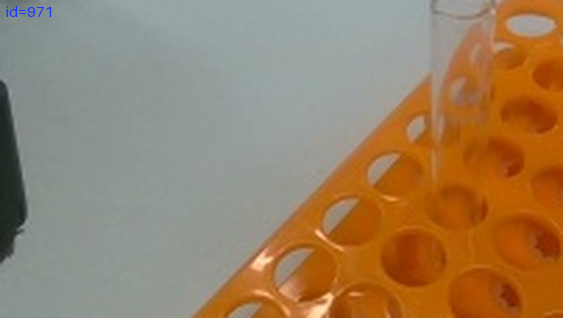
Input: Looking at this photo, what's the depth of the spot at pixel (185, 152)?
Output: 29.0 centimetres.
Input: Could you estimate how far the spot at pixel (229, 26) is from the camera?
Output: Around 35.1 centimetres.
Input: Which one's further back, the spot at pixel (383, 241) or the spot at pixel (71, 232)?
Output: The spot at pixel (71, 232) is further.
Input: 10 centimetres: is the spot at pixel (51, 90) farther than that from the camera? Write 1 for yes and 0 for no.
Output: 1
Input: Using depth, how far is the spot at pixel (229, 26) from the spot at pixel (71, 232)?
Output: roughly 15.1 centimetres
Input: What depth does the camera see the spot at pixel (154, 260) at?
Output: Around 25.2 centimetres.
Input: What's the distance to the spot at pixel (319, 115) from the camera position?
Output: Its depth is about 28.9 centimetres.
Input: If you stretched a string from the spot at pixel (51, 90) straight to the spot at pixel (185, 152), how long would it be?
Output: roughly 10.7 centimetres
